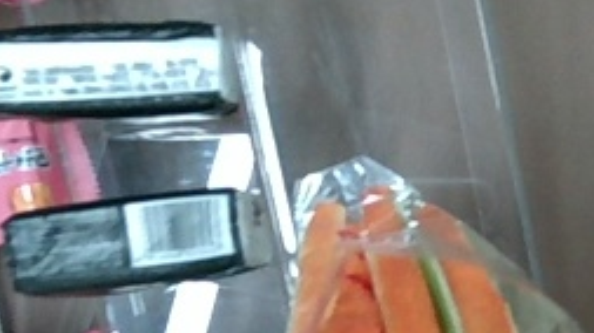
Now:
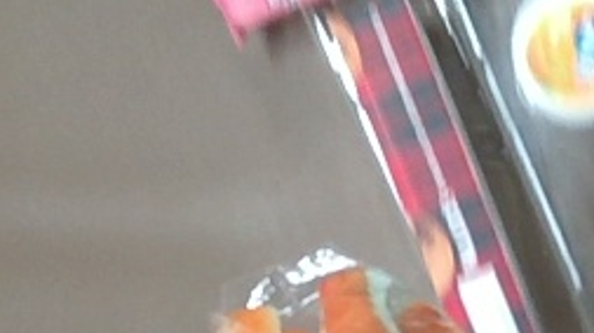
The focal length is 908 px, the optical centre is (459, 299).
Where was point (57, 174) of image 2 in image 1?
out of view
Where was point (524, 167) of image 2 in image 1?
out of view
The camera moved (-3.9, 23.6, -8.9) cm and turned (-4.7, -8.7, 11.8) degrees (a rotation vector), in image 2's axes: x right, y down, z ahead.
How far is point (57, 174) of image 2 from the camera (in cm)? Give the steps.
Match in image 1: out of view, so can't triangulate
Depth ~ 58.6 cm
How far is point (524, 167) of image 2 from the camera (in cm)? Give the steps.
Match in image 1: out of view, so can't triangulate
Depth ~ 54.3 cm
